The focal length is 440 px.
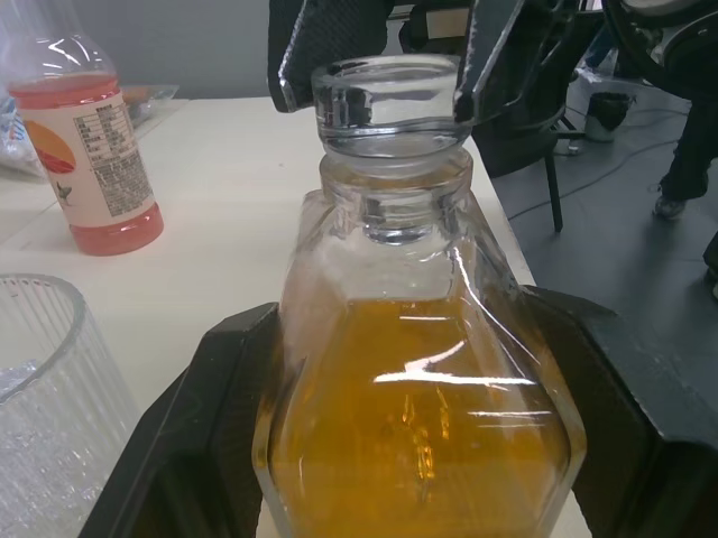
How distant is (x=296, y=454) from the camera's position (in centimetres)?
6.6

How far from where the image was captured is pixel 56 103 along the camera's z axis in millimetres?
264

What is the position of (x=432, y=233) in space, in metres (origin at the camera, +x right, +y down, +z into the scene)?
(0.013, -0.006, 0.078)

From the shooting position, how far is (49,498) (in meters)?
0.121

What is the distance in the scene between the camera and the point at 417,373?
72mm

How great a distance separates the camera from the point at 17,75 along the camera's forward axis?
25.9 cm

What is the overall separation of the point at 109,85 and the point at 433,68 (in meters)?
0.284

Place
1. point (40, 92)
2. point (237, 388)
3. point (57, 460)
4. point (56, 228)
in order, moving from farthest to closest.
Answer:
point (56, 228), point (40, 92), point (57, 460), point (237, 388)

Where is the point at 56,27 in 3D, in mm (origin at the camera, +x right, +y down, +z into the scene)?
(-176, -141, 256)

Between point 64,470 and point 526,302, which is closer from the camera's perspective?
point 526,302

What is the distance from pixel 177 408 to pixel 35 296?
11.2 cm

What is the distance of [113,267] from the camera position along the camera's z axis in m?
0.305

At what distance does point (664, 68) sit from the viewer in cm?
25.1

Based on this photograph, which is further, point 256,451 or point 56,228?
point 56,228

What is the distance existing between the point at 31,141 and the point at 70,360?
23.8 centimetres

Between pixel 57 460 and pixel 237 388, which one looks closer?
pixel 237 388

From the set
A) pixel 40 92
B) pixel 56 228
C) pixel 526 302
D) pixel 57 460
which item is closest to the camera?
pixel 526 302

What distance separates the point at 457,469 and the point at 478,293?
0.100 ft

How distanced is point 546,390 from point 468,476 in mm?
18

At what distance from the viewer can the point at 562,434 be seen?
0.066 metres

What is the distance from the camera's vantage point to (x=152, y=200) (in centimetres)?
33.1

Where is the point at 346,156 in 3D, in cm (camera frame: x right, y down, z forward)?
(-0.2, -1.9, 7.5)

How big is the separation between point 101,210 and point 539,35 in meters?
0.300
